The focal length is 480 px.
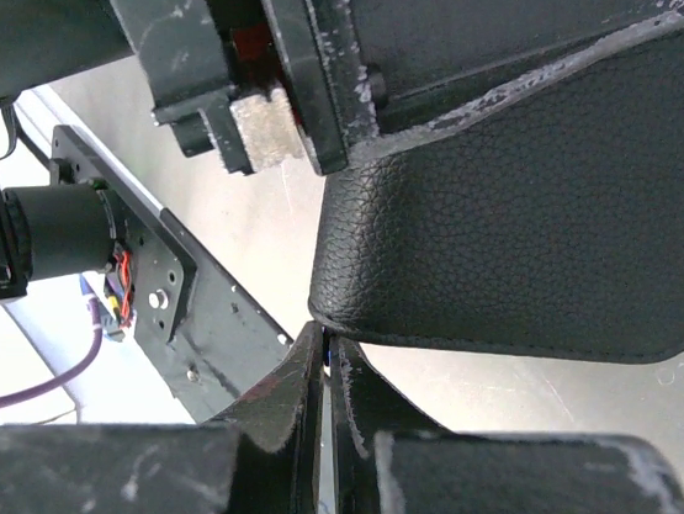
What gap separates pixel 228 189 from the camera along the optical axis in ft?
0.870

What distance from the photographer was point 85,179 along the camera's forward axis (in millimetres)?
355

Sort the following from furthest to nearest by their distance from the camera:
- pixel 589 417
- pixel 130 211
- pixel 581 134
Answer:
pixel 130 211 > pixel 589 417 > pixel 581 134

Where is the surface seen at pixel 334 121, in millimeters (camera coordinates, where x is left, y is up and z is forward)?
(1, 18, 65)

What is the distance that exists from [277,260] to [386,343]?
143 millimetres

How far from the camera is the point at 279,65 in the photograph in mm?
62

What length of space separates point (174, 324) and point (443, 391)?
0.630 feet

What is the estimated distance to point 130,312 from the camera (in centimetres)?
35.0

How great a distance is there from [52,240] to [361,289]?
0.268 meters

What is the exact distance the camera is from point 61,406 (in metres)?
0.478

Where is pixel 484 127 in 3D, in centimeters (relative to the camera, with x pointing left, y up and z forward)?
(-2.9, 2.6, 9.7)

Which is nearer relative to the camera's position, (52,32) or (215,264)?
(52,32)

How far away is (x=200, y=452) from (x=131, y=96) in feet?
1.090

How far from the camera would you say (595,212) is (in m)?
0.108

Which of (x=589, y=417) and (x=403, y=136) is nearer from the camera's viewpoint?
(x=403, y=136)

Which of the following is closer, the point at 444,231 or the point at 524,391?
the point at 444,231

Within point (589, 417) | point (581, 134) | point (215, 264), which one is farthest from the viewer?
point (215, 264)

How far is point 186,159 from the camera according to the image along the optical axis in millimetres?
286

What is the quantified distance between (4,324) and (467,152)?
64.8 cm

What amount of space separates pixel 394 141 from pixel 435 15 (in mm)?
23

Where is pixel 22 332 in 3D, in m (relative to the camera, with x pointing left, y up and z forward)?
(0.378, -0.089, 0.563)

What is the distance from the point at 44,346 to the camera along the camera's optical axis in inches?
20.65

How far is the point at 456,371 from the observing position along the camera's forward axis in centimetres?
18.9
